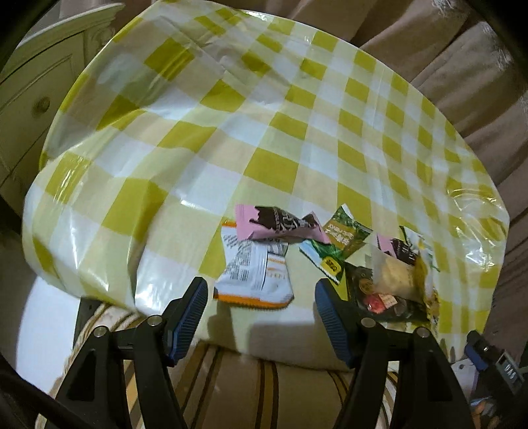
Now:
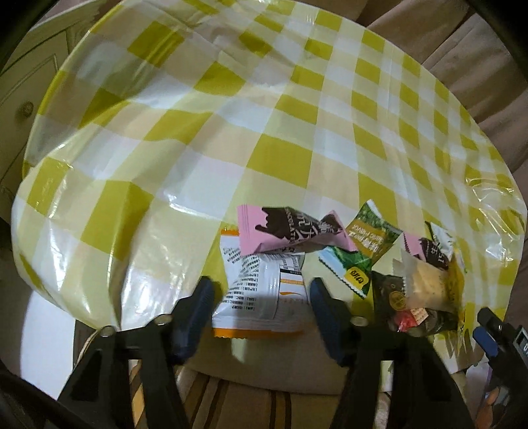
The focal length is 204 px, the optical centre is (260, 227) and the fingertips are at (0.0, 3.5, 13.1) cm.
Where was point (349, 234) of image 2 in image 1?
[326, 231]
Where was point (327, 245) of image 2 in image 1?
[306, 238]
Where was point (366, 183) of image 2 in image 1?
[344, 191]
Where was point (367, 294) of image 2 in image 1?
[340, 281]
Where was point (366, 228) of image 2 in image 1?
[339, 227]
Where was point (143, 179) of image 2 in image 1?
[159, 178]
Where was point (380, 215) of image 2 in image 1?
[352, 216]
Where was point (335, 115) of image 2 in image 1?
[322, 131]
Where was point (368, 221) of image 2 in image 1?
[342, 221]
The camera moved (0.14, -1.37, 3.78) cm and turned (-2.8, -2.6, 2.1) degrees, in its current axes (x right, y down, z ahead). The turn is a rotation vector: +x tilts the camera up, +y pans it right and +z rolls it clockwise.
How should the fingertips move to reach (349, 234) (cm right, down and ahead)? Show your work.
In image 1: (326, 231)
Lens distortion: small
With the camera's turn undone = (326, 231) rotated by (2.8, 2.6, -2.1) degrees = (336, 218)
Parallax in y = 218 - 234 = -16 px
Pixels from centre = 218 - 227 = -9 px
Depth = (focal length * move down - pixels from centre * move ahead) / parallax = (204 * (-1.37) - (-9) * 3.78) / (-16) = (-279.48 - (-34.02)) / (-16) = -245.46 / (-16) = 15.3 cm
Right of the camera ~ 7.2 cm
Down from the camera ~ 0.5 cm
Offset = (right, down, depth) - fingertips = (7.2, 0.5, 15.3) - (0.0, 3.5, 13.1) = (7.2, -3.0, 2.2) cm
Between the fingers? no
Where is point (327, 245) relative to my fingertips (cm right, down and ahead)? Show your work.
In image 1: (306, 238)
Lens distortion: small
With the camera's turn undone = (306, 238) rotated by (2.8, 2.6, -2.1) degrees = (316, 226)
Parallax in y = 226 - 245 = -19 px
Pixels from centre = 226 - 227 = -1 px
Depth = (focal length * move down - pixels from centre * move ahead) / parallax = (204 * (-1.37) - (-1) * 3.78) / (-19) = (-279.48 - (-3.78)) / (-19) = -275.7 / (-19) = 14.5 cm
Right of the camera ~ 5.0 cm
Down from the camera ~ 1.3 cm
Offset = (right, down, depth) - fingertips = (5.0, 1.3, 14.5) - (0.0, 3.5, 13.1) = (5.0, -2.2, 1.4) cm
Between the fingers? no
